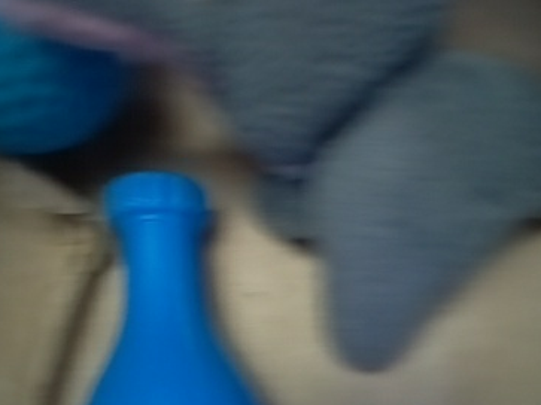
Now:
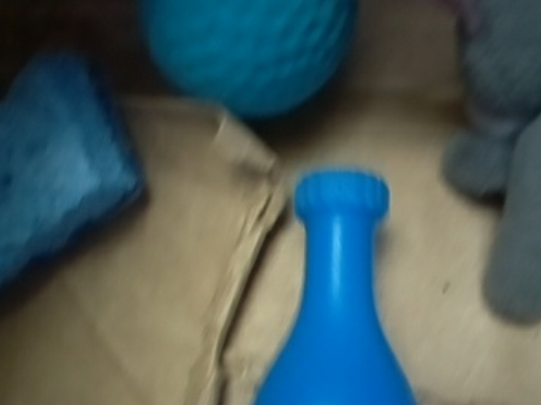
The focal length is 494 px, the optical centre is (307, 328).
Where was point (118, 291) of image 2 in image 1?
out of view
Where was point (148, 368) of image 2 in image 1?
out of view
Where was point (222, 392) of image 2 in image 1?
out of view
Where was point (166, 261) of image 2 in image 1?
out of view
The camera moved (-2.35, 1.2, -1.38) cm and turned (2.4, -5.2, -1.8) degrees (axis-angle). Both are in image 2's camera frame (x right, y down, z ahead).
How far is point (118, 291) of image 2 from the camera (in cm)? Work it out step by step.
Match in image 1: out of view, so can't triangulate
Depth by eye ~ 11.0 cm
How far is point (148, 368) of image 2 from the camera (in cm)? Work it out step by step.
Match in image 1: out of view, so can't triangulate
Depth by eye ~ 10.9 cm
